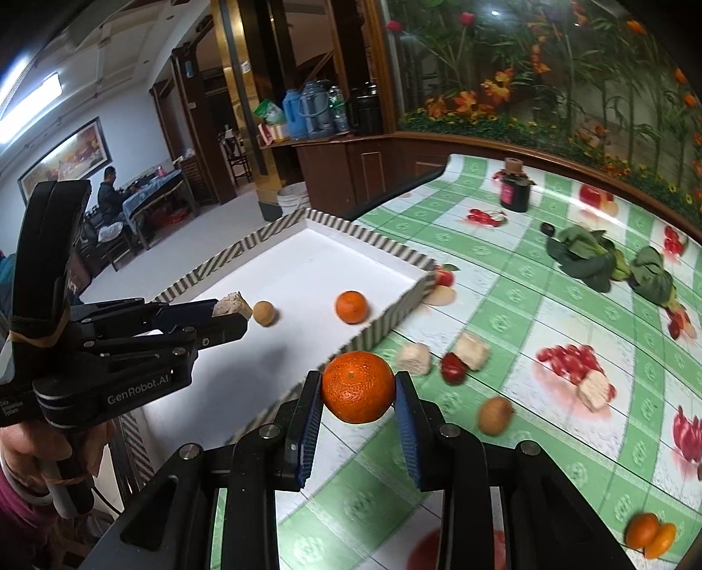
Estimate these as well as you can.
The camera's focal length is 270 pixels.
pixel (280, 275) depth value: 13 in
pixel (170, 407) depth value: 8 in
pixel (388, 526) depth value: 5 in
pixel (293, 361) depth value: 9 in
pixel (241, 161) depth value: 140 in
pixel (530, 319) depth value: 9 in
